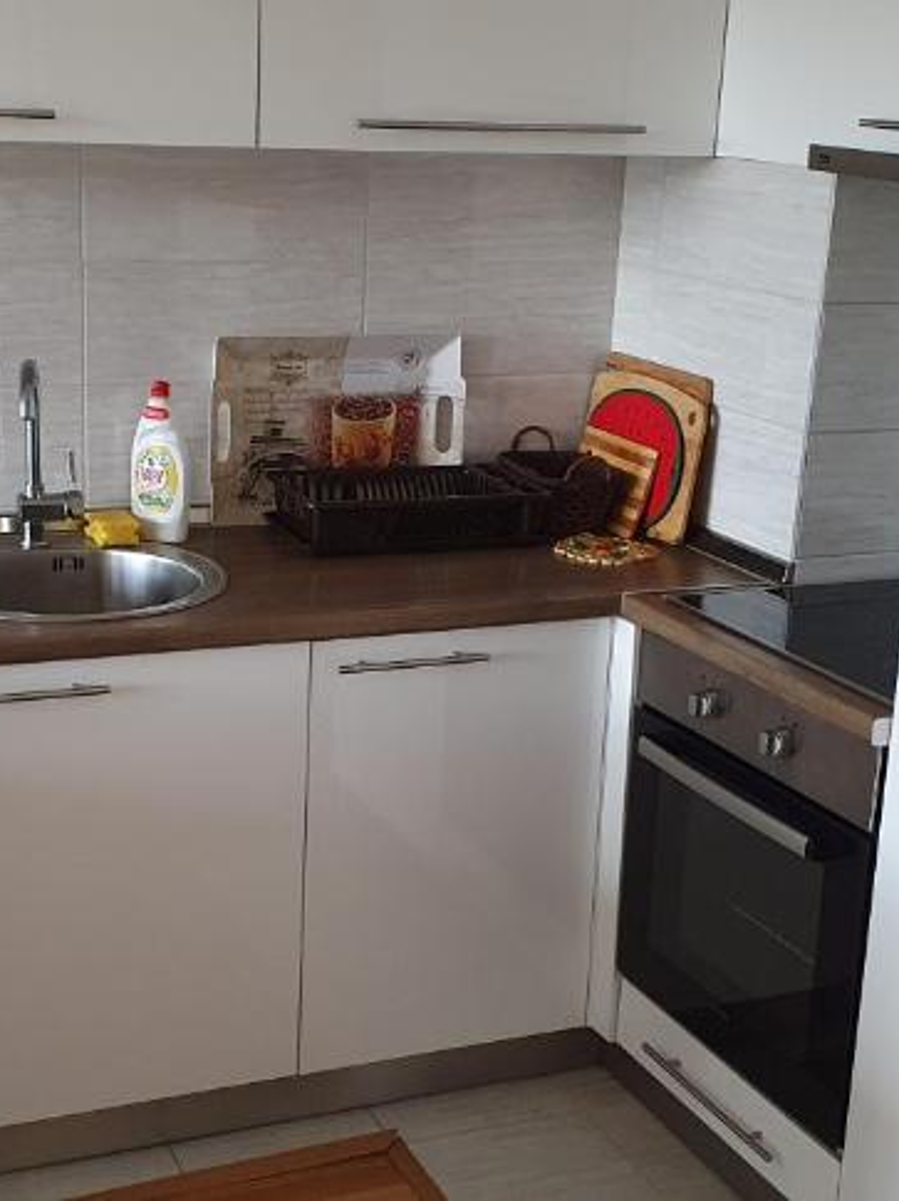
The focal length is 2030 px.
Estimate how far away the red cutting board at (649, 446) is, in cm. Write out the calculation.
Edges: (662, 364), (623, 532)
True size ≈ 26.5 cm
Size in the image = √((662 − 623)² + (532 − 364)²) = 172 px
Distance from the camera = focal length × true size / size in the image = 2030 × 26.5 / 172 = 312.8 cm
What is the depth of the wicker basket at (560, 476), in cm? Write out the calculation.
Edges: (526, 426), (602, 531)
True size ≈ 19.9 cm
Size in the image = √((602 − 526)² + (531 − 426)²) = 130 px
Distance from the camera = focal length × true size / size in the image = 2030 × 19.9 / 130 = 310.7 cm
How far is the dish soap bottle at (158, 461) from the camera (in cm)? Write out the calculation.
Edges: (159, 379), (158, 543)
True size ≈ 23.9 cm
Size in the image = √((159 − 158)² + (543 − 379)²) = 164 px
Distance from the camera = focal length × true size / size in the image = 2030 × 23.9 / 164 = 295.8 cm
